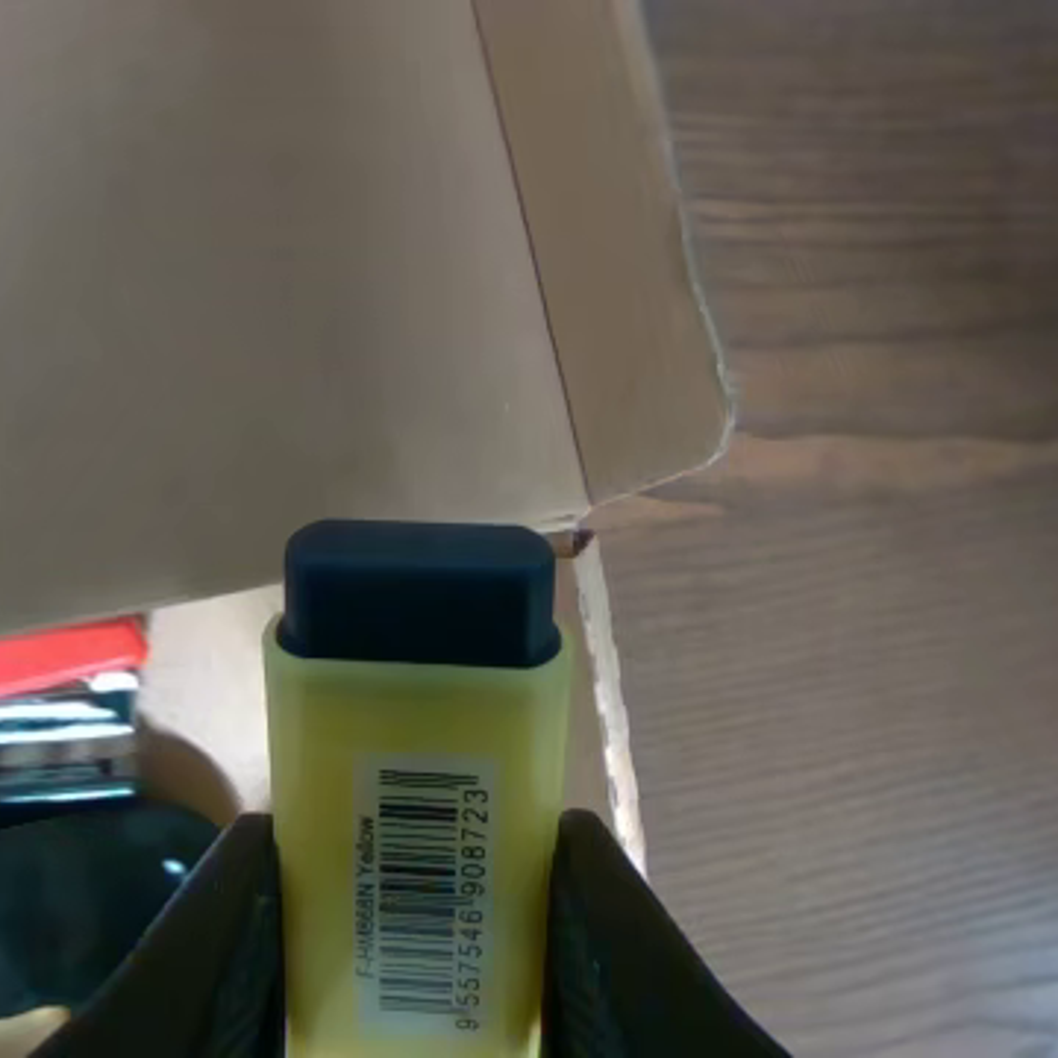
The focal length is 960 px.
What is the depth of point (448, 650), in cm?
7.5
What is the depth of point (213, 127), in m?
0.137
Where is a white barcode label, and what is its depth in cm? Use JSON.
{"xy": [421, 794], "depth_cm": 7.9}
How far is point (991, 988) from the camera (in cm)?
30.0
